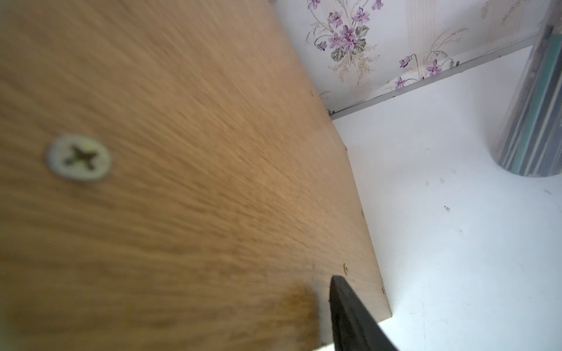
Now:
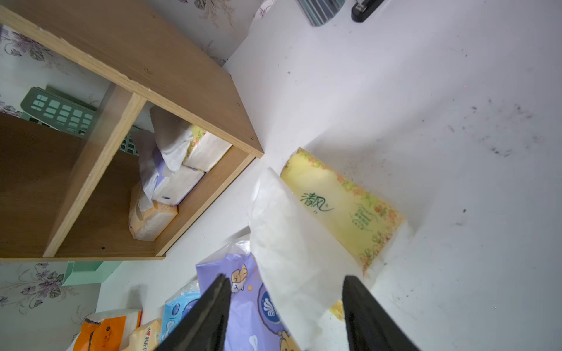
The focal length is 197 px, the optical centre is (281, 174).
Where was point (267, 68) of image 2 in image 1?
[410, 178]
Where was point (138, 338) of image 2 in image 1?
out of view
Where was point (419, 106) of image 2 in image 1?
out of view
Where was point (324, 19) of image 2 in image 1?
[530, 172]
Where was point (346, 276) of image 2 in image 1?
on the gripper
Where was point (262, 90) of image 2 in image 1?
[399, 206]
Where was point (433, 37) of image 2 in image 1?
out of view
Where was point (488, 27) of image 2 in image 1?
out of view
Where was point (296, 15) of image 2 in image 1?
[468, 127]
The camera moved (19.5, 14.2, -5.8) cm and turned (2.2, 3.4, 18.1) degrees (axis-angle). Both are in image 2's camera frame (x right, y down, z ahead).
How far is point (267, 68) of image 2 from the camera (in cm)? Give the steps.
Same point in image 1: (410, 178)
Lens distortion: small, but non-square pixels can throw off triangulation
Depth: about 36.3 cm
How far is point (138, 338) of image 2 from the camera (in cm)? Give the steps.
Same point in image 1: out of view, so can't triangulate
Depth: about 27.8 cm
